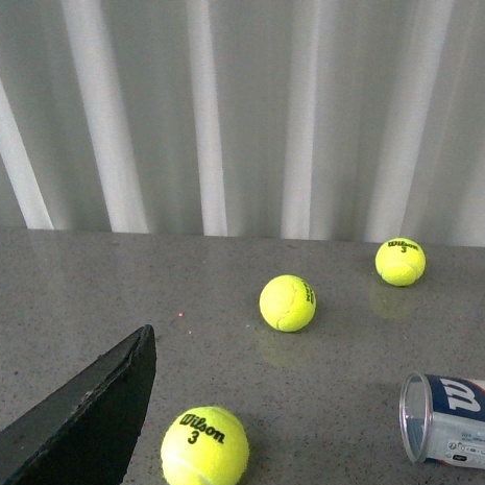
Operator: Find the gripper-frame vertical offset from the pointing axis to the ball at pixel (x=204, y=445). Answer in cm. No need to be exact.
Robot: 21 centimetres down
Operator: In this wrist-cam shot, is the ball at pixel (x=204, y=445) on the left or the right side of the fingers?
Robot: Left
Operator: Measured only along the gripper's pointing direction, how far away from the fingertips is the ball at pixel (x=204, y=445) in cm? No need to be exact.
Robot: Approximately 12 centimetres
